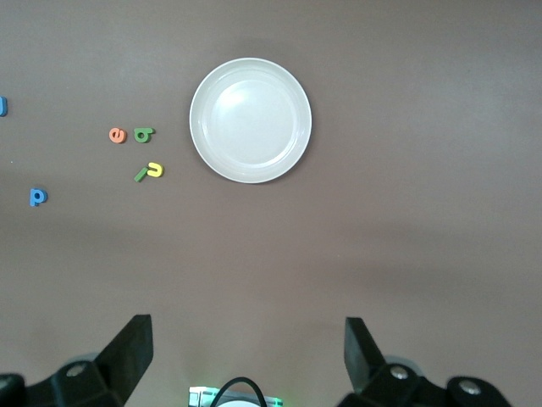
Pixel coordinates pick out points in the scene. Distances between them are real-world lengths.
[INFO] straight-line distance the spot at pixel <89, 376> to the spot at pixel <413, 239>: 57.3 cm
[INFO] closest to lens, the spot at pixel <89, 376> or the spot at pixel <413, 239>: the spot at pixel <89, 376>
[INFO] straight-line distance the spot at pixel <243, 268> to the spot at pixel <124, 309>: 25.6 cm
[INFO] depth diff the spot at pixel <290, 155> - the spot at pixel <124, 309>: -9.0 cm
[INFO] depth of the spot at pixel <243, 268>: 61.1 cm
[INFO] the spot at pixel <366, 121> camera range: 54.7 cm
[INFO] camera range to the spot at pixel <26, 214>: 60.7 cm
